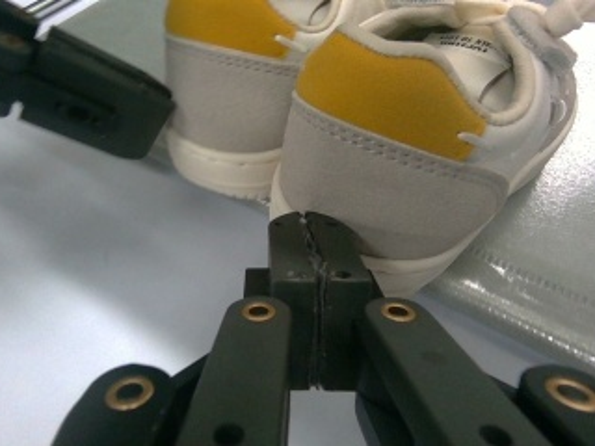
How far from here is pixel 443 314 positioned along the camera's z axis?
13.7 cm

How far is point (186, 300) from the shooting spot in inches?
5.55

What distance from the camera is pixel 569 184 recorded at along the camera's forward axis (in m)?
0.167

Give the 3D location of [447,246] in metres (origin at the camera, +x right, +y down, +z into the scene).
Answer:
(0.036, 0.006, 0.099)

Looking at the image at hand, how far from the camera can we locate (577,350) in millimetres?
128

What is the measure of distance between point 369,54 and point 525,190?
117 mm

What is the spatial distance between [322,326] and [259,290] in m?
0.015

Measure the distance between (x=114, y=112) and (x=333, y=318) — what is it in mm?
93

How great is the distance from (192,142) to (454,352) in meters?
0.106

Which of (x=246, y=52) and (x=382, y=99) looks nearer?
(x=382, y=99)

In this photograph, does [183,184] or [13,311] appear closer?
[13,311]

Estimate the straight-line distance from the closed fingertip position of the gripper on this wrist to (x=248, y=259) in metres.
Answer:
0.043

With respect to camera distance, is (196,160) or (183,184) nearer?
(196,160)

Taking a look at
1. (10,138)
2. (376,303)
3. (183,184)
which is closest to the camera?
(376,303)

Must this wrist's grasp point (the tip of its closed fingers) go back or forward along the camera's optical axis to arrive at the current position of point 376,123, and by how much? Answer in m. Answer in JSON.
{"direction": "back", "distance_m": 0.030}

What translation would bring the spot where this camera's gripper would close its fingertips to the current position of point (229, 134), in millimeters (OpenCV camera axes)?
(-23, -38, 19)

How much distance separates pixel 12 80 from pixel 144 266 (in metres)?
0.074

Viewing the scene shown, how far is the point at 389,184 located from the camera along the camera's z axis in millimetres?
92

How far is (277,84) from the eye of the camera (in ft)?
0.402

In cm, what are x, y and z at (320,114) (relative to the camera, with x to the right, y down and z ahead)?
(0.5, -2.3, 8.6)

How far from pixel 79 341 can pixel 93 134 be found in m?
0.070

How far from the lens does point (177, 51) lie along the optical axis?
0.122m

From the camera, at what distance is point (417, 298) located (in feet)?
0.463

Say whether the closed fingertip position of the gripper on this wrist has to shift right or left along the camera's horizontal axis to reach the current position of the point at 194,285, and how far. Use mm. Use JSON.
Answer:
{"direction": "left", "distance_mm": 38}

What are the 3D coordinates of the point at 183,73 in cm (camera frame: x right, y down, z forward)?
(-3.6, -4.7, 12.5)

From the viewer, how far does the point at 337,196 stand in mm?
95

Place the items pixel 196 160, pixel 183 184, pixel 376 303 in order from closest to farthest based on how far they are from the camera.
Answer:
pixel 376 303 < pixel 196 160 < pixel 183 184
